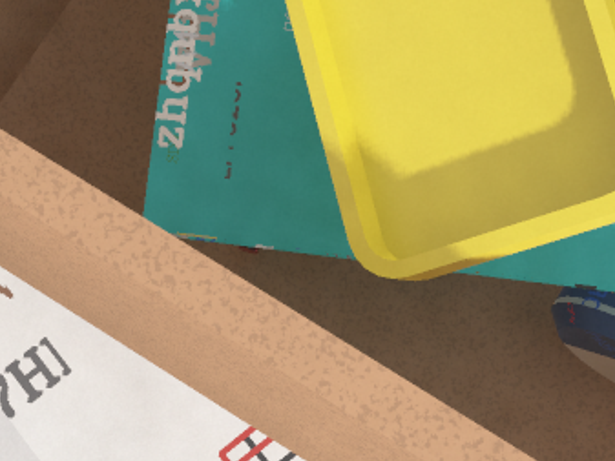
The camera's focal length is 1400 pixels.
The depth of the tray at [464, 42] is 385 millimetres.
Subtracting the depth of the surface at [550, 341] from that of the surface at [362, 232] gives -150 millimetres.
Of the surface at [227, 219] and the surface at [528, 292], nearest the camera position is the surface at [227, 219].
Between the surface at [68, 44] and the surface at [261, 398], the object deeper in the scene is the surface at [68, 44].
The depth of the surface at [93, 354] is 524 millimetres.
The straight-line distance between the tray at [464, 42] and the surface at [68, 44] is 212 millimetres.
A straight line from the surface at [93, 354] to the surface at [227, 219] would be 114 millimetres long.
